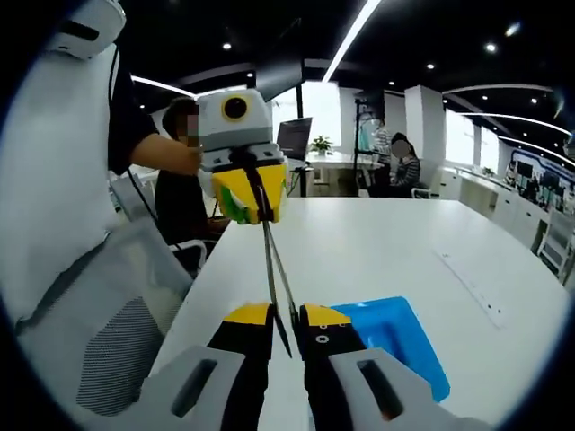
The blue container at (x=395, y=341) is how far from the camera? Give it in mm. A rough figure will do.
=> Approximately 194 mm.
From the camera's viewpoint, is the surface at (x=128, y=241) closer in than the surface at (x=224, y=170)? Reply YES or NO.
=> NO.
If I drew a straight line from the surface at (x=224, y=170) to the blue container at (x=395, y=341), how long would it be? Give it in mm. A rough figure will do.
=> Approximately 296 mm.
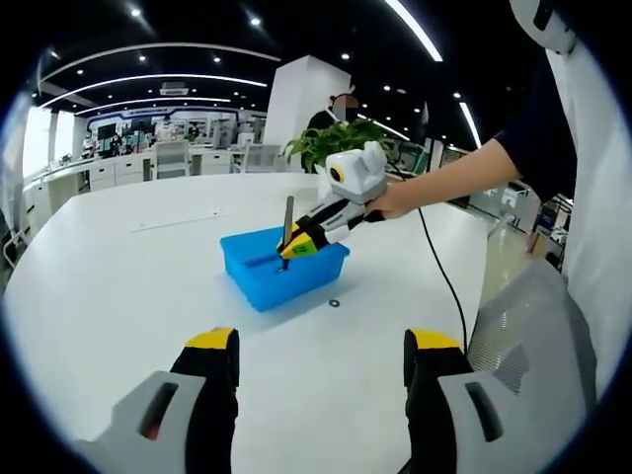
The surface at (x=190, y=328) is how far from the camera? Give it in mm. A rough figure will do.
=> Approximately 189 mm.
From the camera's viewpoint, is the surface at (x=413, y=327) closer in than the surface at (x=289, y=404)? Reply YES or NO.
=> NO.
If I drew a straight line from the surface at (x=204, y=88) to the blue container at (x=259, y=286), how long would it be? Give it in mm. A rough figure will do.
=> Approximately 6459 mm.
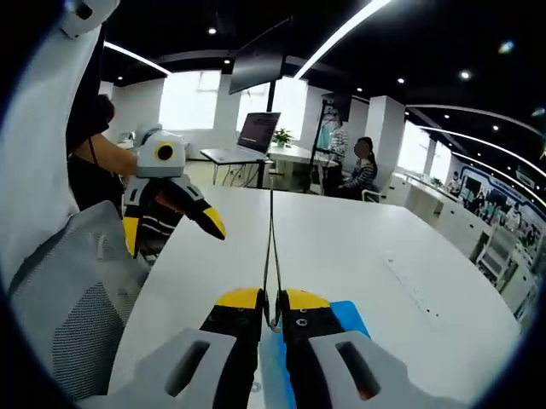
The tweezers at (x=271, y=239) is how far from the camera? Give it in mm. A rough figure will do.
=> Approximately 461 mm.
From the camera's viewpoint, is the surface at (x=258, y=55) closer in than the surface at (x=205, y=282)? Reply YES or NO.
=> NO.
If I drew a straight line from the tweezers at (x=271, y=239) to the surface at (x=332, y=235), how long would it be? Give it in mm. A rough figure will do.
=> Approximately 193 mm.
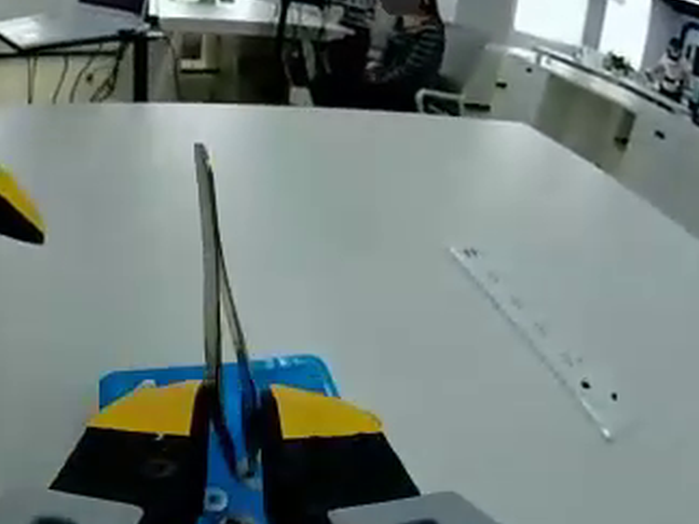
The surface at (x=67, y=141) is how far from the camera? Give it in mm. A rough figure will do.
=> Approximately 520 mm.
From the camera's viewpoint, is the surface at (x=145, y=456) closer in than the surface at (x=283, y=328)? Reply YES or NO.
=> YES.
If I drew a straight line from the surface at (x=283, y=328) to the surface at (x=419, y=374), how long would it be? Give it in mm. A rough figure will do.
=> Approximately 109 mm.
